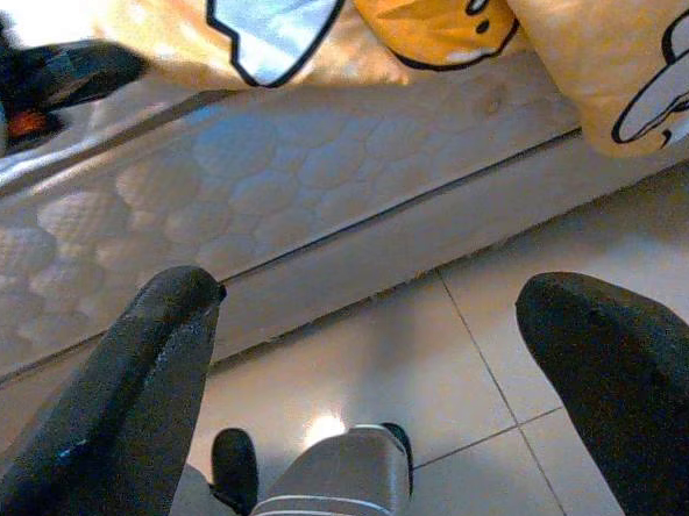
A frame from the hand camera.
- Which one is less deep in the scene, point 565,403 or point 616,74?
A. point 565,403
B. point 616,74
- A
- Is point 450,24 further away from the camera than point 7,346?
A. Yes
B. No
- B
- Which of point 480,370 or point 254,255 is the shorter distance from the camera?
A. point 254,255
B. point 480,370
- A
